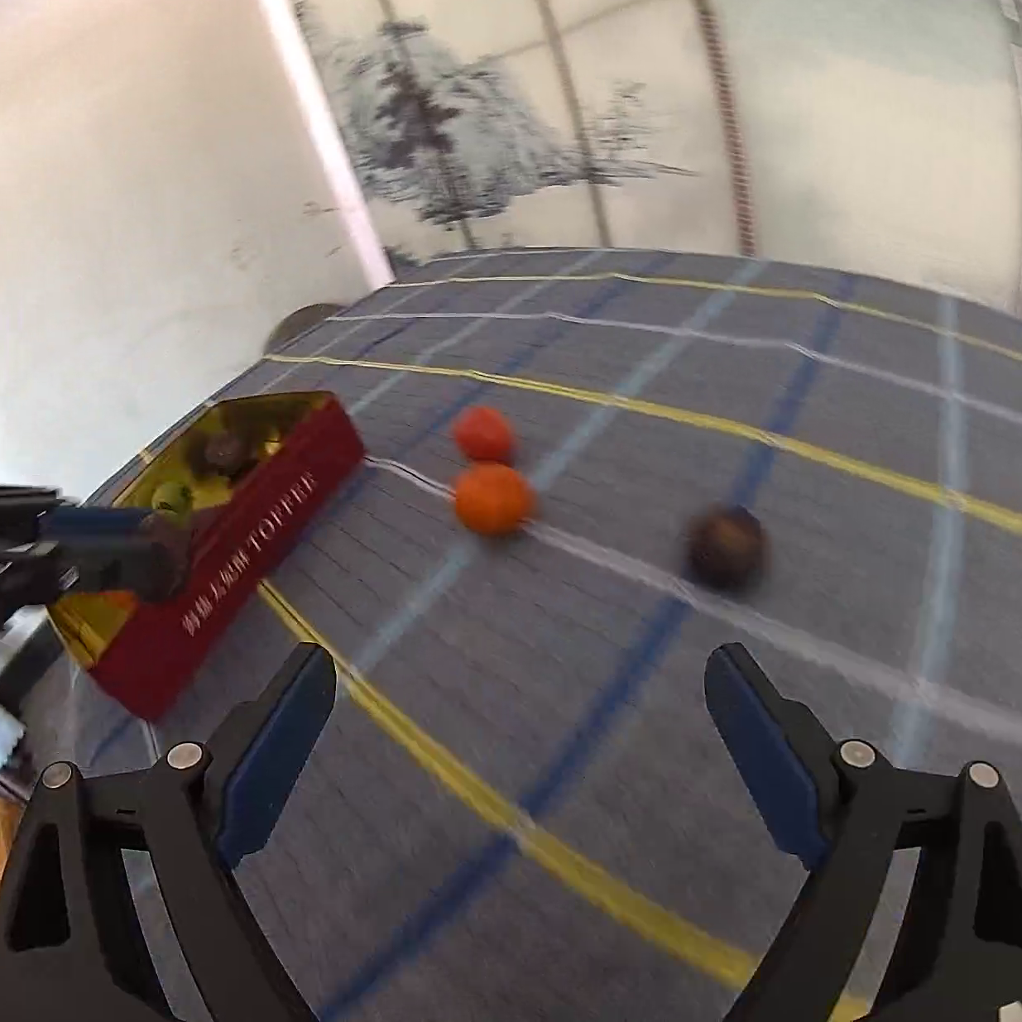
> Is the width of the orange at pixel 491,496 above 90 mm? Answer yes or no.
No
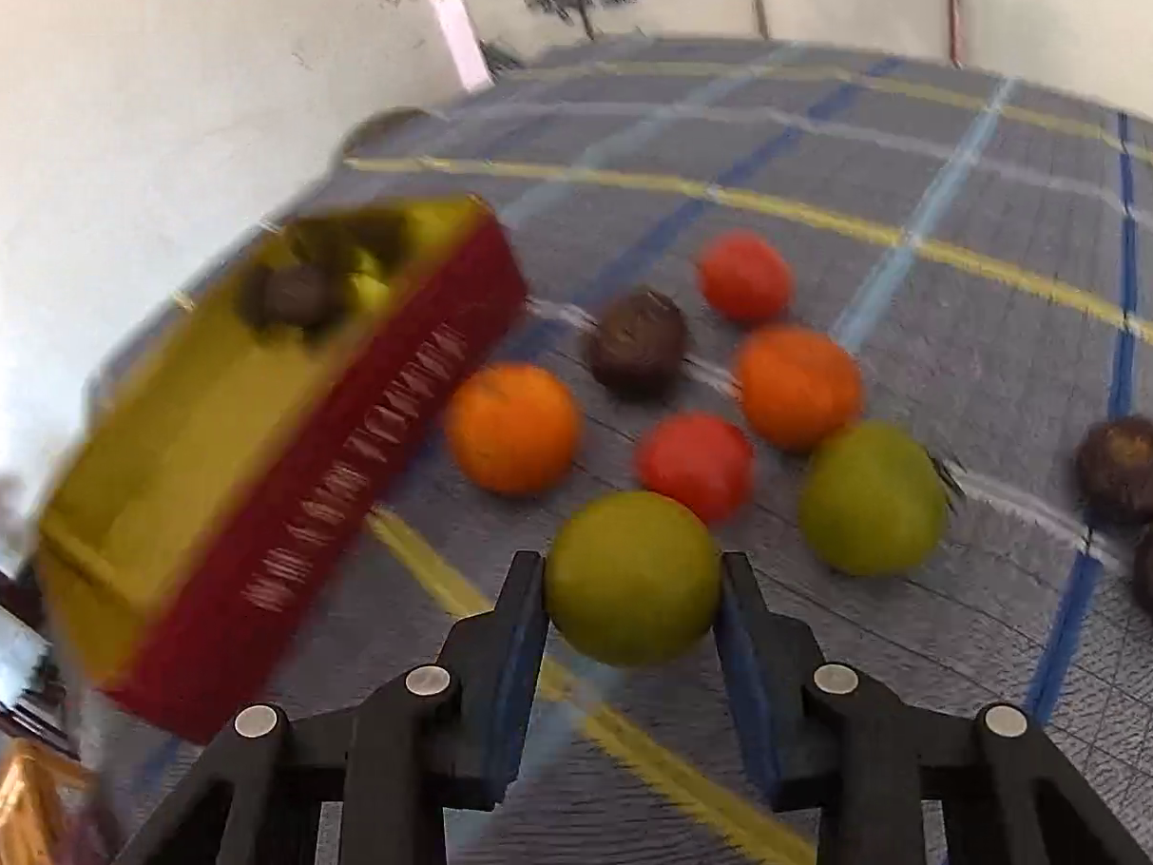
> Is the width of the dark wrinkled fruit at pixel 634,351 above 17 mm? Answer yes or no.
Yes
